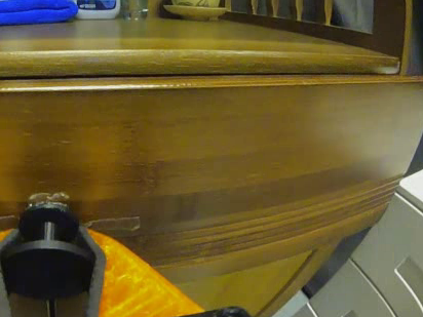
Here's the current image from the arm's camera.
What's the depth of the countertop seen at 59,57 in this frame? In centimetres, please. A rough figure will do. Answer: The depth is 13 centimetres.
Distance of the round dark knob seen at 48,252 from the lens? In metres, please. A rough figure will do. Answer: Maybe 0.11 metres.
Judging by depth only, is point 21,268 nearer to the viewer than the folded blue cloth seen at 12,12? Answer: Yes
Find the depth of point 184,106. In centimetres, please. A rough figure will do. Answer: That's 16 centimetres.
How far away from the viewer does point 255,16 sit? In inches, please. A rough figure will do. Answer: The camera is 16 inches from point 255,16.
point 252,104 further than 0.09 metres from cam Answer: Yes
